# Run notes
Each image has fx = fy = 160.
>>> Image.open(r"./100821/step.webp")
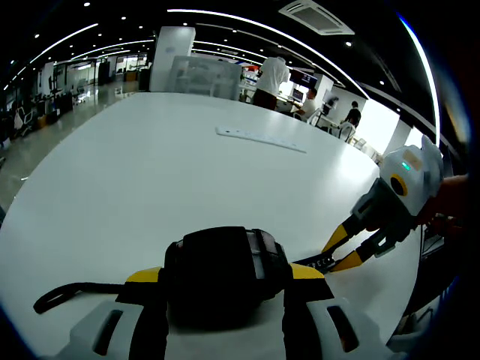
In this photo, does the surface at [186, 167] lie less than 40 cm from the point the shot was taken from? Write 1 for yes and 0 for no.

1

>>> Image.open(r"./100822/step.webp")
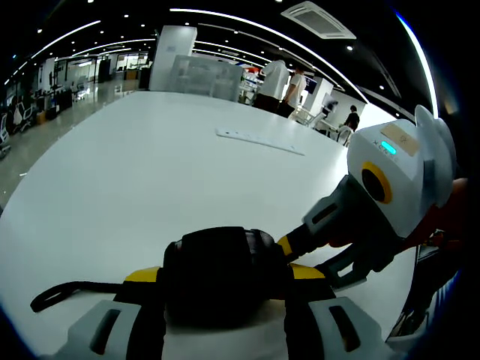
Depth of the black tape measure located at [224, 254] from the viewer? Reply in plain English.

Somewhere near 7.2 cm.

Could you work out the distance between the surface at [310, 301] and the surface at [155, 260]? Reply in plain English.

It's about 13.6 cm.

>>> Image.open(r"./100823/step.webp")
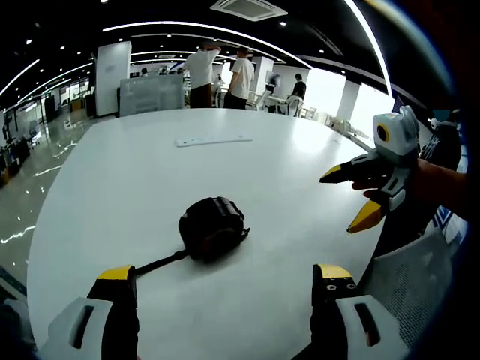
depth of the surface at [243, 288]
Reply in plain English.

18.6 cm or so.

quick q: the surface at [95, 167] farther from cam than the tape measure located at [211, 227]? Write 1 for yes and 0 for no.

1

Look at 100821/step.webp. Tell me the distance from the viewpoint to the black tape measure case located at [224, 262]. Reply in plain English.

Close to 7.0 cm.

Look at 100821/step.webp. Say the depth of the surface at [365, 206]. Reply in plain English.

It's about 15.8 cm away.

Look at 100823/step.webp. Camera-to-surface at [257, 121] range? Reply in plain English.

About 90.0 cm from the camera.

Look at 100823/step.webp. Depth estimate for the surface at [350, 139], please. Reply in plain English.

235.4 cm.

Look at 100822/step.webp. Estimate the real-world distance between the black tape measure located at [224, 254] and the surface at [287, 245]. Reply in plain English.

Looks like 9.3 cm.

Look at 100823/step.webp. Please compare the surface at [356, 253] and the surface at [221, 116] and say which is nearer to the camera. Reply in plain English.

Should be the surface at [356, 253].

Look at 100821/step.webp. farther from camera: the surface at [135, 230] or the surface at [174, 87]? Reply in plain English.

The surface at [174, 87] is further.

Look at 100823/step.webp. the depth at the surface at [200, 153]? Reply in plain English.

45.6 cm or so.

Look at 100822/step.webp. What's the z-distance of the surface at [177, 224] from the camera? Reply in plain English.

The camera is 17.1 cm from the surface at [177, 224].

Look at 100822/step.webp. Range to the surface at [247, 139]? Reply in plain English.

It's 42.6 cm away.

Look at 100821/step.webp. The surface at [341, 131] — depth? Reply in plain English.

I'd estimate 273.4 cm.

